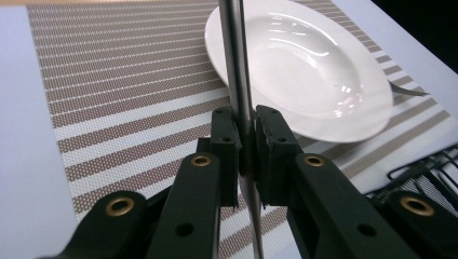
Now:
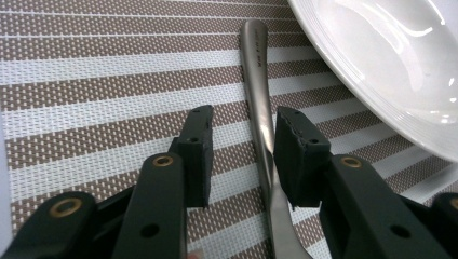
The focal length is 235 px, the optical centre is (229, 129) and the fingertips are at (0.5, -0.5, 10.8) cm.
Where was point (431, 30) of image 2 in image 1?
[328, 54]
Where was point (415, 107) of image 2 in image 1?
[321, 111]
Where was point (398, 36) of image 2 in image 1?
[308, 60]
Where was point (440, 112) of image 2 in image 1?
[338, 111]
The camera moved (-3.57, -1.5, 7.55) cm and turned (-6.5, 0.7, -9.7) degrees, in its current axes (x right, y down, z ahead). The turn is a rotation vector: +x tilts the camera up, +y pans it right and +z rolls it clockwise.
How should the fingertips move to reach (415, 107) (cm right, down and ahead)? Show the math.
Match in image 1: (321, 111)
Lens distortion: small
With the camera's turn undone = (321, 111) rotated by (6.5, -0.7, 9.7) degrees = (323, 100)
Disparity in x = 323 - 415 = -92 px
Pixels from centre = 323 - 229 = 94 px
Depth = (focal length * move right - pixels from centre * move ahead) / disparity = (235 * (-3.57) - 94 * 7.55) / (-92) = (-838.95 - 709.7) / (-92) = -1548.65 / (-92) = 16.8 cm
Right of the camera ≈ 13.5 cm
Down from the camera ≈ -1.6 cm
Offset = (right, down, depth) - fingertips = (13.5, -1.6, 16.8) - (0.5, -0.5, 10.8) = (13.0, -1.1, 6.0) cm
Between the fingers? no
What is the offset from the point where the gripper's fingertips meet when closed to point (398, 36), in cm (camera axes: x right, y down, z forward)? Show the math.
Match in image 1: (308, 60)
Lens distortion: small
With the camera's turn undone = (308, 60) rotated by (6.5, -0.7, 9.7) degrees = (321, 45)
Disparity in x = 321 - 398 = -77 px
Pixels from centre = 321 - 229 = 92 px
Depth = (focal length * move right - pixels from centre * move ahead) / disparity = (235 * (-3.57) - 92 * 7.55) / (-77) = (-838.95 - 694.6) / (-77) = -1533.55 / (-77) = 19.9 cm
Right of the camera ≈ 14.5 cm
Down from the camera ≈ -8.0 cm
Offset = (right, down, depth) - fingertips = (14.5, -8.0, 19.9) - (0.5, -0.5, 10.8) = (14.0, -7.5, 9.1) cm
Between the fingers? no
